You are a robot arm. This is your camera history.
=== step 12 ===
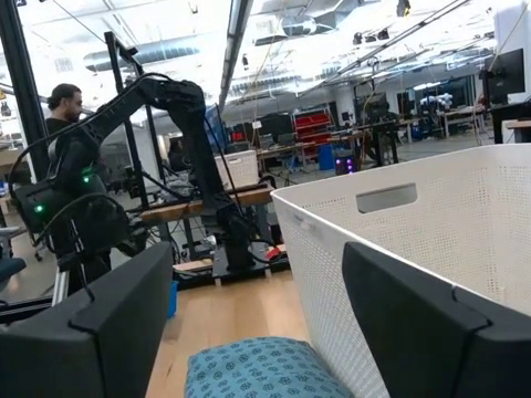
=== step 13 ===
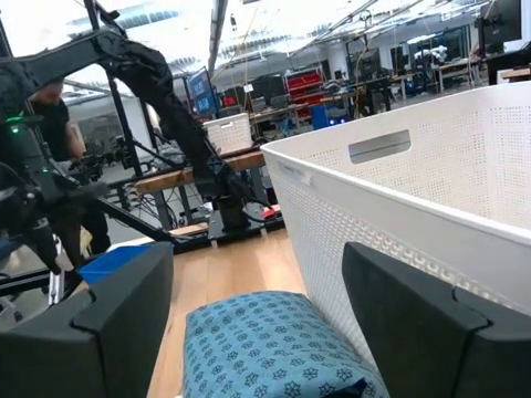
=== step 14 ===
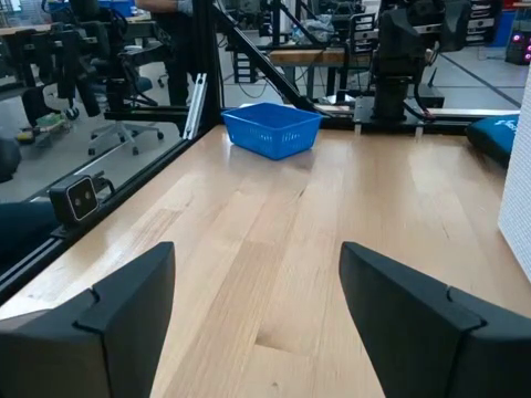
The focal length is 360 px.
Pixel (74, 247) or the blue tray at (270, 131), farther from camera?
the blue tray at (270, 131)
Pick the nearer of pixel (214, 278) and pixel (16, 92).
pixel (214, 278)
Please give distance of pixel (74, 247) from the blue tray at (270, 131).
13.2 in
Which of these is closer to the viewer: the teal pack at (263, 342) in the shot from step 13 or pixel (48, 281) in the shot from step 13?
the teal pack at (263, 342) in the shot from step 13
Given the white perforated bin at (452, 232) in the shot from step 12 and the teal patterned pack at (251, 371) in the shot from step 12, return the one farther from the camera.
the white perforated bin
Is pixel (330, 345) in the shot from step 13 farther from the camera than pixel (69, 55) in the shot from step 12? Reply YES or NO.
NO
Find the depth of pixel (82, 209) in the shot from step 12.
20.8 in
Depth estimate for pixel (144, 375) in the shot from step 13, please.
3.1 in
